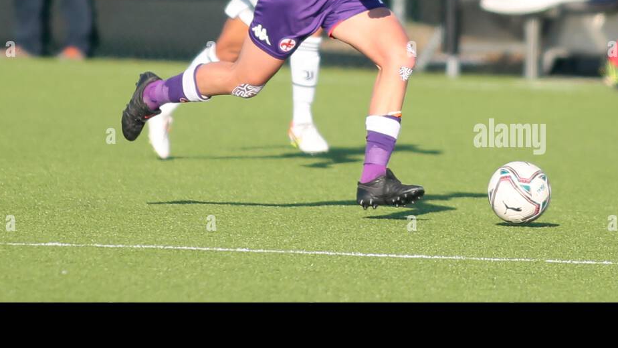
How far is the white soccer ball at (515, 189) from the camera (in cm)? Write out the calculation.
Opposite edges: (487, 192), (551, 192)
True size ≈ 27.4 cm
Apparent size = 551 − 487 = 64 px
Focal length ≈ 1700 px
Distance from the camera = focal length × true size / apparent size = 1700 × 27.4 / 64 = 727.8 cm
